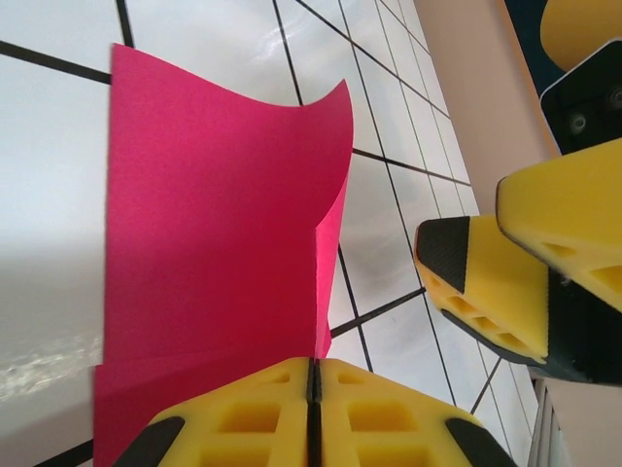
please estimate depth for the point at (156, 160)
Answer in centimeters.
12.4 centimeters
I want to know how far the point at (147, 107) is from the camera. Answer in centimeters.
12.6 centimeters
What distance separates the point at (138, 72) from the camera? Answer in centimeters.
12.6 centimeters
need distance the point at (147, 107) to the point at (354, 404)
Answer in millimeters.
111 millimeters
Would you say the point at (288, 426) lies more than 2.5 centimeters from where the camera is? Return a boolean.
True
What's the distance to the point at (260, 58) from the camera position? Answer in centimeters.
19.0 centimeters
